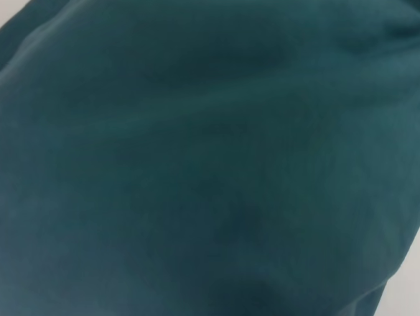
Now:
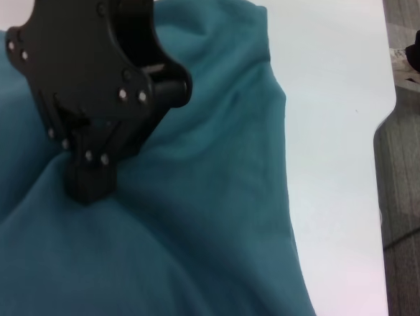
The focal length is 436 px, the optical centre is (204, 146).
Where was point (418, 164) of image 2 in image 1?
out of view
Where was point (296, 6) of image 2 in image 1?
out of view
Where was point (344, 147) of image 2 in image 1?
out of view
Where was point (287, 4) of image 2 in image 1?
out of view
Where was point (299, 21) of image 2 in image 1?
out of view
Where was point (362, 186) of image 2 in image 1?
out of view
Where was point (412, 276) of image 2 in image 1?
out of view
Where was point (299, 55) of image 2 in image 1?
out of view
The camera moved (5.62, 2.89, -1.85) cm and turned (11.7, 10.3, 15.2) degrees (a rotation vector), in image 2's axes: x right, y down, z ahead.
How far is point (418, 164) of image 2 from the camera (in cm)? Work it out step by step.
Same point in image 1: out of view, so can't triangulate
Depth ≈ 124.9 cm
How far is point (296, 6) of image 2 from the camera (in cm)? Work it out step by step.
Same point in image 1: out of view, so can't triangulate
Depth ≈ 43.5 cm
